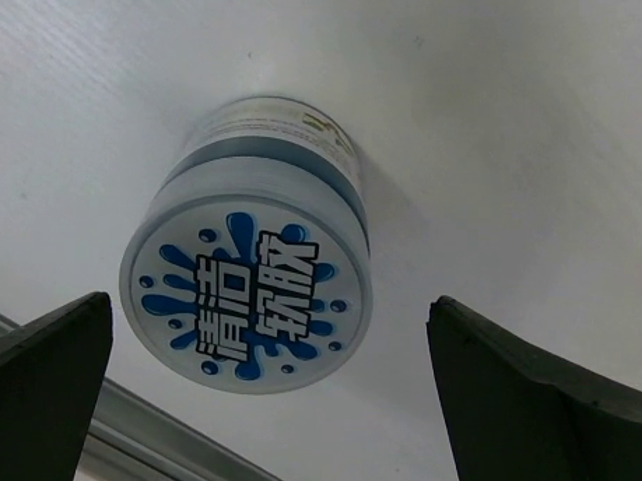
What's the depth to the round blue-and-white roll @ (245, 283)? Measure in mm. 134 mm.
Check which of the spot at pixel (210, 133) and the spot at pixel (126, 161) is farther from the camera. The spot at pixel (126, 161).
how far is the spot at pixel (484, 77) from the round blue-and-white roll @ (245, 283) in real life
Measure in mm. 102 mm.
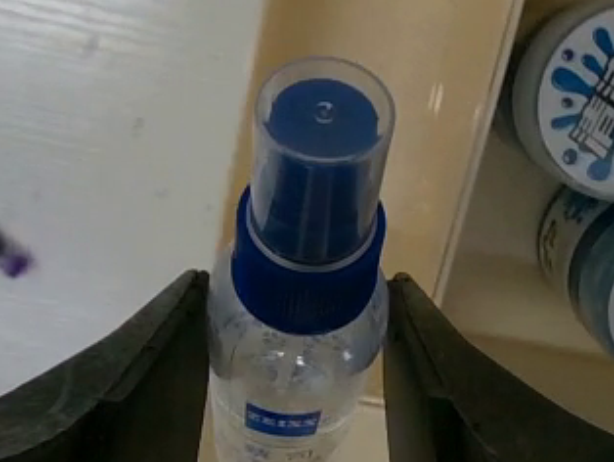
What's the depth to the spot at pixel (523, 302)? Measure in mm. 326 mm.
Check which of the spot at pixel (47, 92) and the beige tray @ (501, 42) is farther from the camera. The spot at pixel (47, 92).
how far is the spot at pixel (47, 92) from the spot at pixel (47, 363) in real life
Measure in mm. 119 mm.
